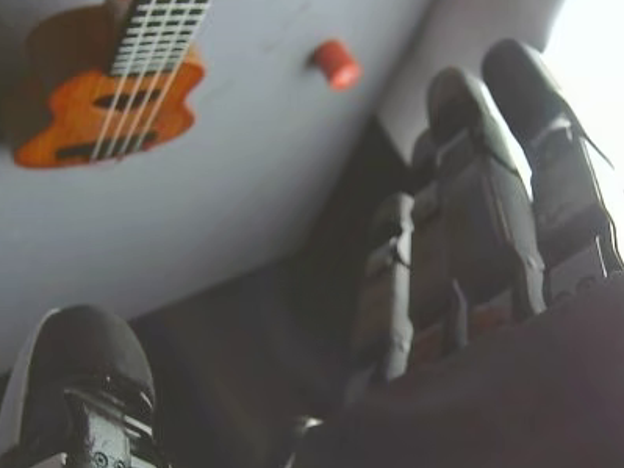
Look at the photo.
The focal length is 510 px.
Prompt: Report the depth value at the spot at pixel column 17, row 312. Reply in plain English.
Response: The depth is 56.2 cm.

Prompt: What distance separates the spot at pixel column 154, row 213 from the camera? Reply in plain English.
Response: Around 52.8 cm.

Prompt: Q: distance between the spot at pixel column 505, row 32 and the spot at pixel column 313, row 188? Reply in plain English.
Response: approx 30.3 cm

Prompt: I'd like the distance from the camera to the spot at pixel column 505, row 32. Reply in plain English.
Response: The spot at pixel column 505, row 32 sits about 42.8 cm away.

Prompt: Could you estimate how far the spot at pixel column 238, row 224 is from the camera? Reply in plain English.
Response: Its depth is about 63.9 cm.

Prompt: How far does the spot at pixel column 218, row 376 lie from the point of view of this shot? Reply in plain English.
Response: It's roughly 71.3 cm from the lens.

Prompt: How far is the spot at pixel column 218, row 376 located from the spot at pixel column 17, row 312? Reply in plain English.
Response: ~25.4 cm

